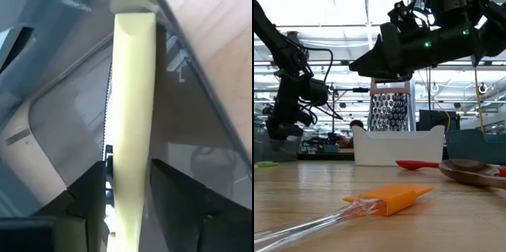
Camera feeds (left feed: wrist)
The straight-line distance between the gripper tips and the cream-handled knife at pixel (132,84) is 4cm.
